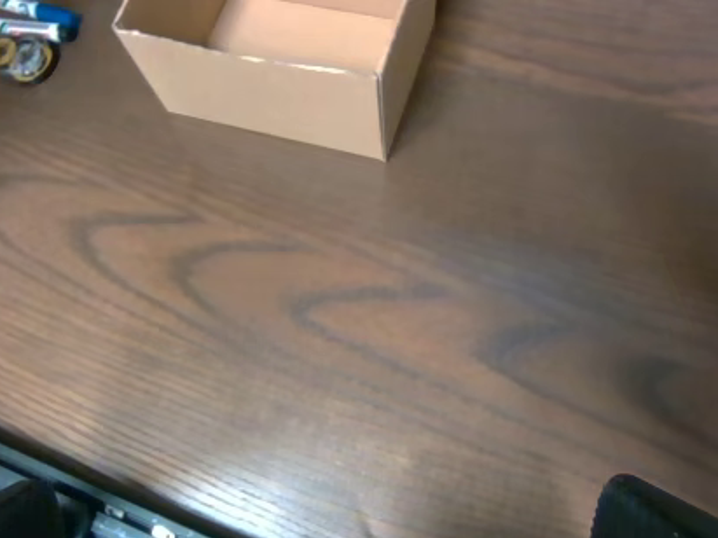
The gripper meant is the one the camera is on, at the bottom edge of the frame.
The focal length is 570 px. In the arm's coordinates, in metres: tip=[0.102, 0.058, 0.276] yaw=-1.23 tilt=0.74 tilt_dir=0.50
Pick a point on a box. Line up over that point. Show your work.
Box: at (289, 68)
Spot straight below the gripper: (389, 496)
Offset right in the image: about -0.051 m
Offset up in the image: about 0.258 m
Image right, in the arm's axes = (cos(yaw), sin(yaw)) = (cos(-1.23), sin(-1.23)) = (0.334, -0.942)
Image up, in the arm's axes = (-sin(yaw), cos(yaw)) = (0.942, 0.334)
Move = offset right * image right + offset up * image up = -0.051 * (0.334, -0.942) + 0.258 * (0.942, 0.334) = (0.226, 0.134) m
Target = tip + move = (0.102, 0.058) + (0.226, 0.134) = (0.328, 0.192) m
Distance to move = sqrt(0.226^2 + 0.134^2) = 0.263 m
Lined up already (within 0.02 m)? 0.263 >= 0.02, so no
